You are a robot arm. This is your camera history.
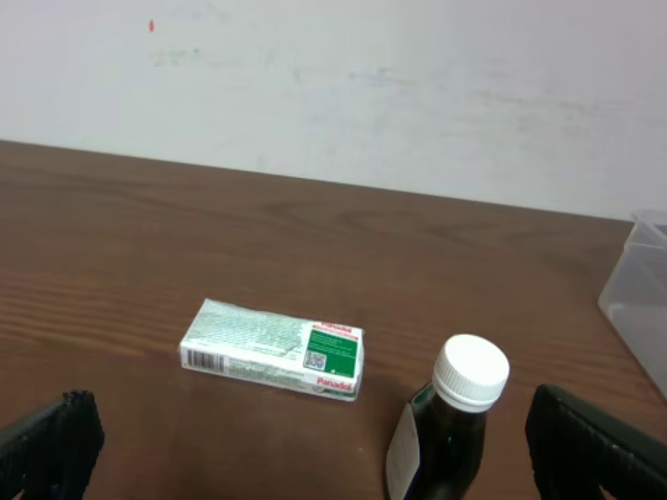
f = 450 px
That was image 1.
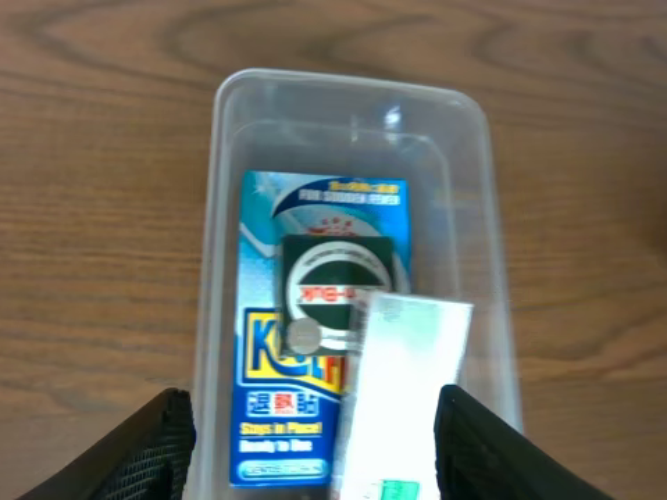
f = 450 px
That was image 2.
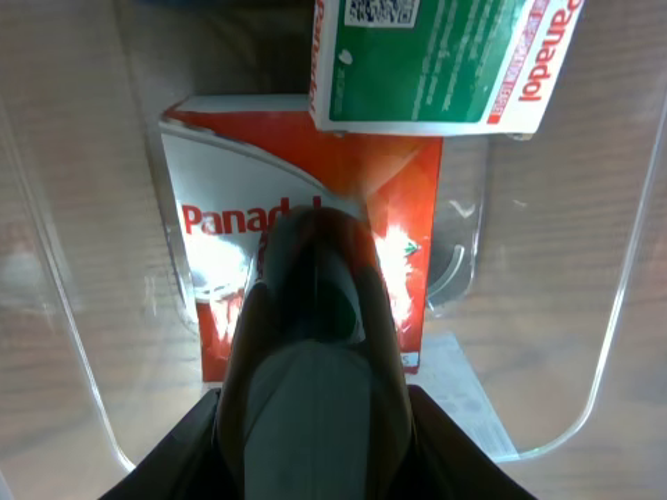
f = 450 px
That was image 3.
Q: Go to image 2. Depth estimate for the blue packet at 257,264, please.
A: 24.6 centimetres.
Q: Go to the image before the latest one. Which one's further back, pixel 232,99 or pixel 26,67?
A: Farther: pixel 26,67
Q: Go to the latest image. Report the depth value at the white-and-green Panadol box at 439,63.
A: Roughly 9.7 centimetres.
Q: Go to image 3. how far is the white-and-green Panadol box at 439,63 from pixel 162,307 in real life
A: 12.9 centimetres or so.
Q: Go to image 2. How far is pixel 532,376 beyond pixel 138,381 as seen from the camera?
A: 5.6 centimetres behind.
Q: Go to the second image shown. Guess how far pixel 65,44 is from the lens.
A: Estimated at 29.3 centimetres.
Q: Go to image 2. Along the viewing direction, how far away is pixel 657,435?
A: The depth is 31.6 centimetres.
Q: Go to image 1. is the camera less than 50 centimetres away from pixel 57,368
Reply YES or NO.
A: YES.
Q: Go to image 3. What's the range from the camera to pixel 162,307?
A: About 16.9 centimetres.
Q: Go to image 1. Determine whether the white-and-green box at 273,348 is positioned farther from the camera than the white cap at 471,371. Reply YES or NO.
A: YES.
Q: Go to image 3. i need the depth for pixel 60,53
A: Approximately 13.1 centimetres.
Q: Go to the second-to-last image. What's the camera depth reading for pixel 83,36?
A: Pixel 83,36 sits about 29.8 centimetres away.
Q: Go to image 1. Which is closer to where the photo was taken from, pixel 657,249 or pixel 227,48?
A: Pixel 657,249, it seems.
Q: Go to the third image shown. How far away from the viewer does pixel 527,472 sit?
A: Depth: 22.9 centimetres.
